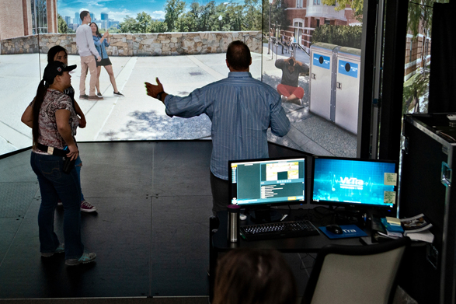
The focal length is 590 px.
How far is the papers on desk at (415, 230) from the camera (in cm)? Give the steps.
Edges: (402, 226), (432, 226)
Physical span ≈ 16.5 cm
Apparent span = 432 - 402 = 30 px
Distance = focal length * physical span / apparent span = 590 * 16.5 / 30 = 324.5 cm
